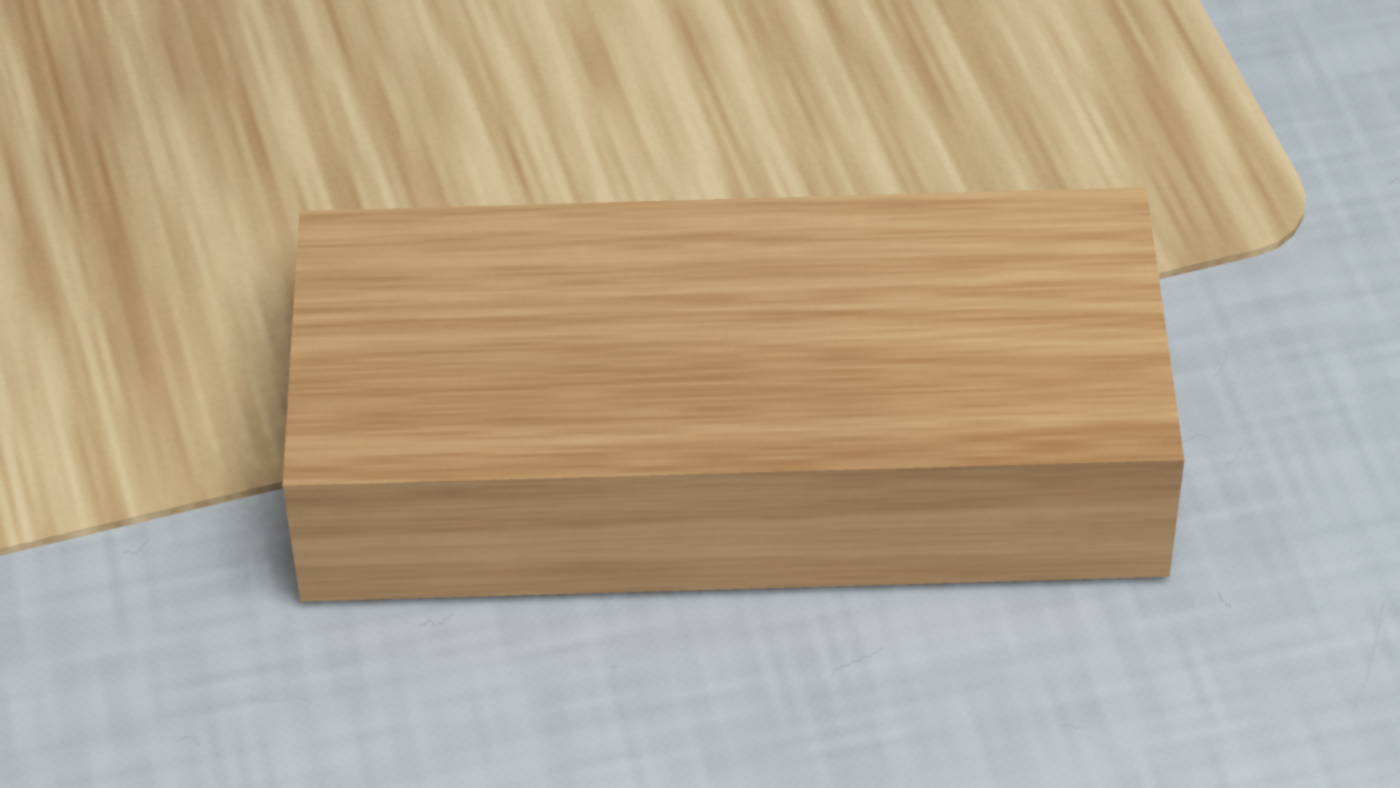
(1) Where along the depth axis is the block at (730, 395), counting from the camera?
A. 19.6 in
B. 12.6 in
Solution: A.
(2) Camera-to-point at (962, 392) range?
A. 19.6 in
B. 9.6 in
Solution: A.
(3) the depth at the point at (1300, 106)?
A. 12.8 in
B. 22.3 in
Solution: B.
(4) If I'm looking through this camera, how far away is the point at (1092, 333)?
A. 19.8 in
B. 30.3 in
Solution: A.
(5) Camera distance of the point at (1353, 477)?
A. 37.9 in
B. 20.5 in
Solution: B.
(6) Compute the depth of the point at (406, 86) in camera coordinates.
A. 43.1 in
B. 22.5 in
C. 158.7 in
D. 82.7 in
Solution: B.
(7) Give me the range from the camera to the point at (342, 595).
A. 36.6 in
B. 10.9 in
C. 19.9 in
Solution: C.
